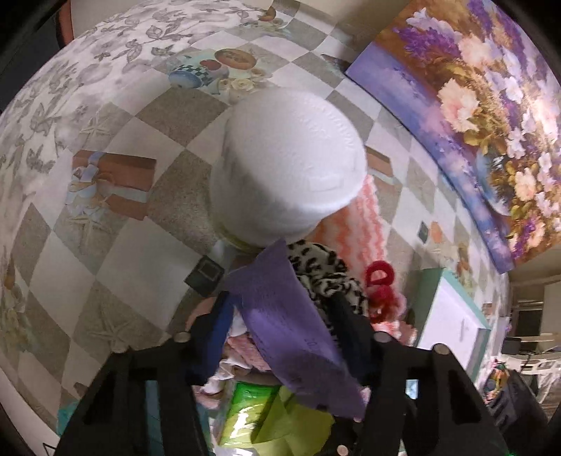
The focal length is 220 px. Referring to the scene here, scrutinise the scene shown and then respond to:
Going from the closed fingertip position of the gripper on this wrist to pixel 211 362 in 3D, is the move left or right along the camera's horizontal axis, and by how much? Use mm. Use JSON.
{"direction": "left", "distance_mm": 27}

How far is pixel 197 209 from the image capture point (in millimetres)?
147

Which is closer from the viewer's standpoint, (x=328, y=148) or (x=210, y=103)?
(x=328, y=148)

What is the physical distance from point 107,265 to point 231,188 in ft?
0.410

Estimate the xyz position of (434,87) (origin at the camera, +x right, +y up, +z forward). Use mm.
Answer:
(214, 212, 180)

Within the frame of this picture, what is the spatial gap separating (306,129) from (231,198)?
0.115ft

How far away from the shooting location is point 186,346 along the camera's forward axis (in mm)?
70

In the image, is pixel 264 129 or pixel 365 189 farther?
pixel 365 189

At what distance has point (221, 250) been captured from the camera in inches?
5.84

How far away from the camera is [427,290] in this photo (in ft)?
0.603

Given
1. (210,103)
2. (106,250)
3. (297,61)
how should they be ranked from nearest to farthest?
1. (106,250)
2. (210,103)
3. (297,61)

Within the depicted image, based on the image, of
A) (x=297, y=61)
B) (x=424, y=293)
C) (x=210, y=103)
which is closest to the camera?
(x=210, y=103)

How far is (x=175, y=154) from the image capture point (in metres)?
0.147

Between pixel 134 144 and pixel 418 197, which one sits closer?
pixel 134 144

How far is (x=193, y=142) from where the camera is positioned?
0.153 meters

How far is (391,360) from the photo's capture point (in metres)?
0.060

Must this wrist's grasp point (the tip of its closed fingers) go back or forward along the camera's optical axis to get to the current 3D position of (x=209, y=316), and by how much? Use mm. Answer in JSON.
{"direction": "back", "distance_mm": 41}

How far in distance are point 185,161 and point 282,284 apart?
0.124m

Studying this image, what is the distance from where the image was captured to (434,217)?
23.5 centimetres

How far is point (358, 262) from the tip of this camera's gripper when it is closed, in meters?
0.063

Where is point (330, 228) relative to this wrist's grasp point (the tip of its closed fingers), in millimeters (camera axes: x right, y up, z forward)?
(35, 43, 14)

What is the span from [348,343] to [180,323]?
0.366 ft

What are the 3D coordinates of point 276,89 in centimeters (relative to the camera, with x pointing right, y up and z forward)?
(-0.1, 5.4, 6.3)

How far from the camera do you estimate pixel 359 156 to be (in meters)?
0.069

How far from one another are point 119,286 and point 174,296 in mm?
44

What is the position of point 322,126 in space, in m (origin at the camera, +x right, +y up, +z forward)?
(0.015, 0.039, 0.065)

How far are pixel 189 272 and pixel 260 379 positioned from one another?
8.9cm
